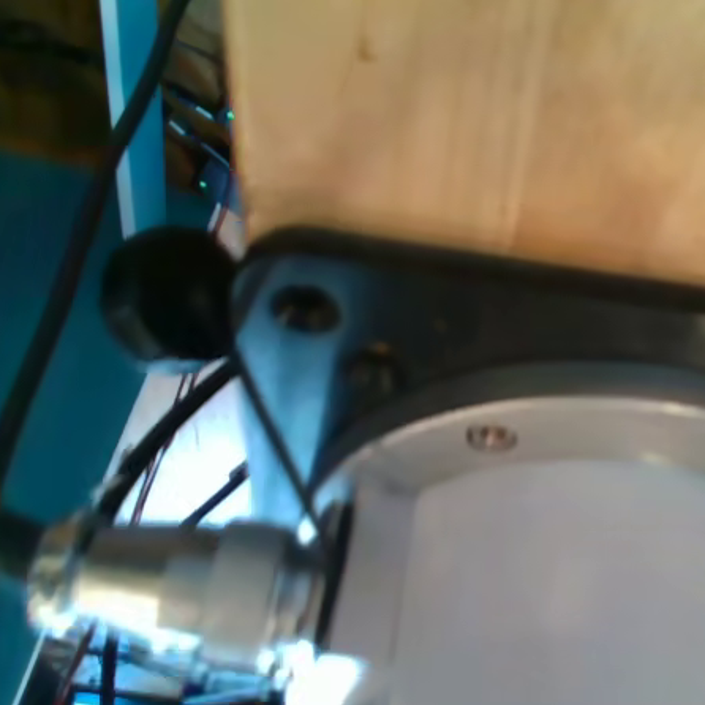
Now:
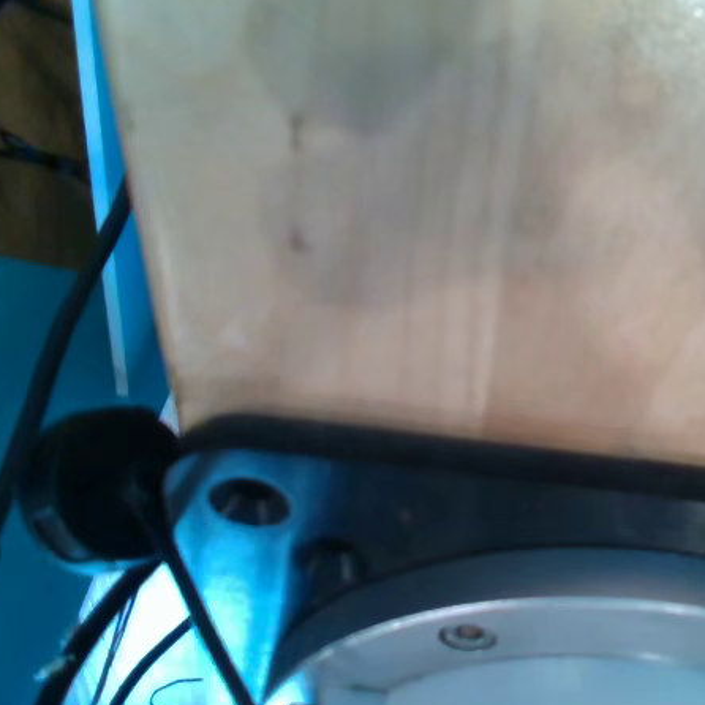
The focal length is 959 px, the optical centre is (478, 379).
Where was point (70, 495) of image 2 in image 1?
[147, 297]
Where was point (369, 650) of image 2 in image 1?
[403, 449]
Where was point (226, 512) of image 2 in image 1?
[284, 319]
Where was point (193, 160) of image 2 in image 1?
out of view
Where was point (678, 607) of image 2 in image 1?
[677, 408]
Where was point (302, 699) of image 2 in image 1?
[342, 496]
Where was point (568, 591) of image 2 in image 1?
[582, 391]
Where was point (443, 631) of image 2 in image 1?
[470, 431]
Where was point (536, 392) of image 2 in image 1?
[562, 210]
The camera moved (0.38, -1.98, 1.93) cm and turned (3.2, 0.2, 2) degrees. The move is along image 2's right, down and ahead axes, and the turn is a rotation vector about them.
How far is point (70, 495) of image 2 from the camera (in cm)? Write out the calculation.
Match in image 1: (147, 297)
Lens distortion: small
Corrected for the turn = (147, 297) rotated by (-3.2, -0.2, -2) degrees = (142, 362)
Disparity in y = 362 - 495 = -133 px
Pixels from centre = 362 - 379 = -17 px
Depth = (focal length * move down - pixels from centre * move ahead) / disparity = (959 * (-1.98) - (-17) * 1.93) / (-133) = (-1898.82 - (-32.81)) / (-133) = -1866.01 / (-133) = 14.0 cm
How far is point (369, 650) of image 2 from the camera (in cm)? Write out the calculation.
Match in image 1: (403, 449)
Lens distortion: small
Corrected for the turn = (403, 449) rotated by (-3.2, -0.2, -2) degrees = (403, 506)
Disparity in y = 506 - 650 = -144 px
Pixels from centre = 506 - 379 = 127 px
Depth = (focal length * move down - pixels from centre * move ahead) / disparity = (959 * (-1.98) - 127 * 1.93) / (-144) = (-1898.82 - 245.11) / (-144) = -2143.93 / (-144) = 14.9 cm
